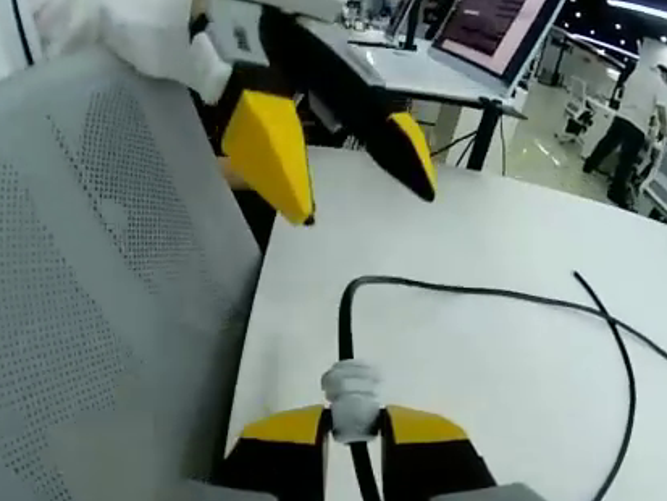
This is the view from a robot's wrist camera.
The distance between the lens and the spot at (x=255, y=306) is 29.3 cm.
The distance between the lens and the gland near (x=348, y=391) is 11.9 cm.
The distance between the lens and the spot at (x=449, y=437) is 8.5 cm.
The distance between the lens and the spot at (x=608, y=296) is 35.1 cm.
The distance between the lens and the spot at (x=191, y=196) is 26.1 cm.
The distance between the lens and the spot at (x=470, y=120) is 172.1 cm.
